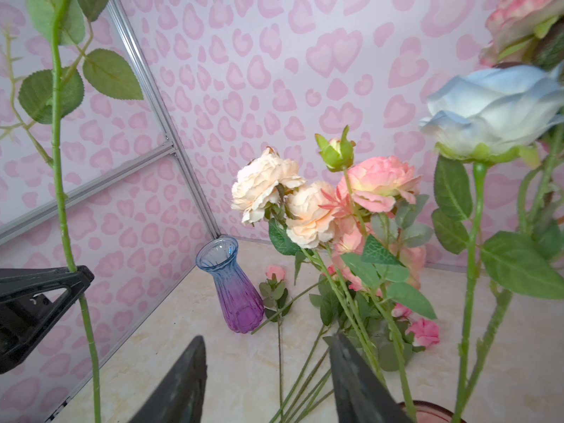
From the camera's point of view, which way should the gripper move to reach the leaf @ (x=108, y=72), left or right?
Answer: Left
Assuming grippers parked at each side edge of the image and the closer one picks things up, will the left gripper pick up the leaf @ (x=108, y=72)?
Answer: Yes
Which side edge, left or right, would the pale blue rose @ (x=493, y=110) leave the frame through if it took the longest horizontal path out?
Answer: Left
